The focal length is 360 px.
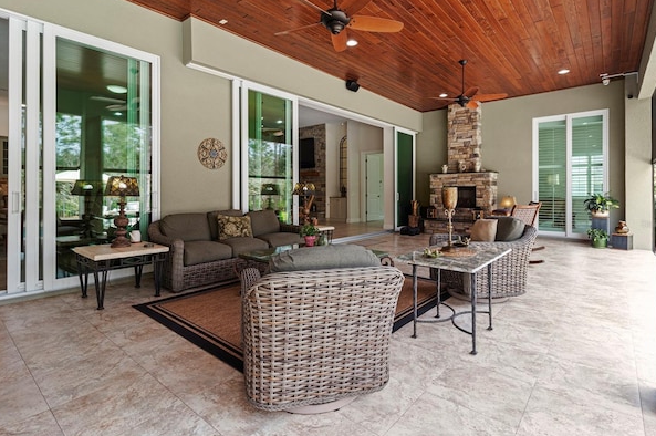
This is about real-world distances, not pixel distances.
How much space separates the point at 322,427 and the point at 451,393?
2.51ft

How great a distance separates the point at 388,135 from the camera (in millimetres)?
9552

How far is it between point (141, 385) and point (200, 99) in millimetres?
4133

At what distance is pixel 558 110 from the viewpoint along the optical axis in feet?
27.0

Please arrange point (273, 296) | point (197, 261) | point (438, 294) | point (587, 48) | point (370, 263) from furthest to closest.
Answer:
1. point (587, 48)
2. point (197, 261)
3. point (438, 294)
4. point (370, 263)
5. point (273, 296)

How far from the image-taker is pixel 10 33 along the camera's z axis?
11.8ft

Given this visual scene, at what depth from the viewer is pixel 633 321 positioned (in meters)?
3.04

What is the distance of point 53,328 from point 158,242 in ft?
4.73

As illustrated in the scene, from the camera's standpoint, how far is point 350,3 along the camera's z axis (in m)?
3.35

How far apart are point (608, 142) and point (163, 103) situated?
8.65 metres

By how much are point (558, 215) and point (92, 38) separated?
366 inches

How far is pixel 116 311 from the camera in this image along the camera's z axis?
10.9ft

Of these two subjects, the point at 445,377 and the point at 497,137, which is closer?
the point at 445,377

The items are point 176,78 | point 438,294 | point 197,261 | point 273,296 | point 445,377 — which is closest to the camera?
point 273,296

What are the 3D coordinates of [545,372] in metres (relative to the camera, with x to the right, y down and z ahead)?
(1.34, 0.95, 2.19)

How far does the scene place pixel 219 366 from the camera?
89.5 inches

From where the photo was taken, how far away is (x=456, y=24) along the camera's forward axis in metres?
4.90

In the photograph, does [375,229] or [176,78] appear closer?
[176,78]

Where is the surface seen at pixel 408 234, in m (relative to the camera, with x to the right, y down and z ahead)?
(2.06, 0.41, 9.12)

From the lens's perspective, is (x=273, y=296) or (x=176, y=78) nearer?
(x=273, y=296)

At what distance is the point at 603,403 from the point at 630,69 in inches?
295

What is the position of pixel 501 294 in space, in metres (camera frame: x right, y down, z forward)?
(1.72, 0.77, 3.55)

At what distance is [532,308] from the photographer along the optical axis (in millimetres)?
3403
